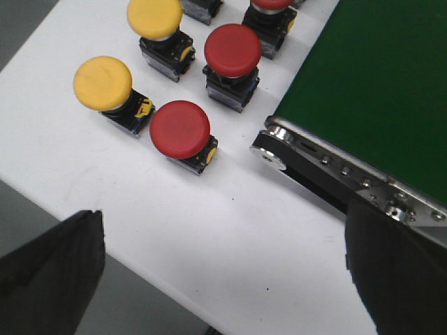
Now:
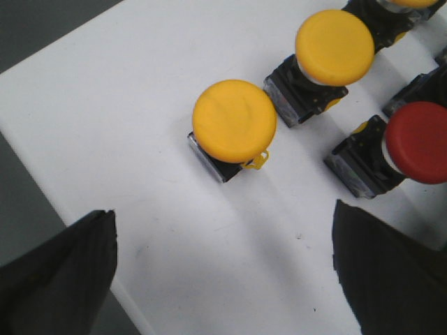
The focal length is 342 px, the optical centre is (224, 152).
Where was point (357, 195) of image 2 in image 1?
[240, 110]
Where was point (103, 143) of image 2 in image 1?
[46, 142]
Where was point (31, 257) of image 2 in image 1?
on the gripper
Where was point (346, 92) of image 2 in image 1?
[191, 40]
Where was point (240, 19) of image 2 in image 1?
[117, 19]
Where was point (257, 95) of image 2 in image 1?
[111, 61]
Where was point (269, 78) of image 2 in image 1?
[143, 52]
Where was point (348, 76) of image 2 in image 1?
[168, 27]
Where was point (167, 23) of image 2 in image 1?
[65, 42]
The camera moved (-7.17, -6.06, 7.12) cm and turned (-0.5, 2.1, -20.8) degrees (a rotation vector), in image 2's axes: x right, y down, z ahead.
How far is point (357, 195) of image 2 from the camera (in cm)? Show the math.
In image 1: (240, 110)
Lens distortion: small
Without the rotation = (240, 110) rotated by (0.5, -2.1, 20.8) degrees = (242, 113)
Shift in x = 242 - 357 = -115 px
Pixels from centre = 242 - 224 = 18 px
Depth = (focal length * move right - pixels from centre * move ahead) / shift = (342 * (-7.17) - 18 * 7.12) / (-115) = (-2452.14 - 128.16) / (-115) = -2580.3 / (-115) = 22.4 cm
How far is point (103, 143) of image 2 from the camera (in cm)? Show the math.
In image 1: (46, 142)
Lens distortion: small
Without the rotation = (46, 142) rotated by (0.5, -2.1, 20.8) degrees = (46, 73)
Shift in y = 73 - 143 = -70 px
Pixels from centre = 73 - 152 = -79 px
Depth = (focal length * move down - pixels from centre * move ahead) / shift = (342 * (-6.06) - (-79) * 7.12) / (-70) = (-2072.52 - (-562.48)) / (-70) = -1510.04 / (-70) = 21.6 cm
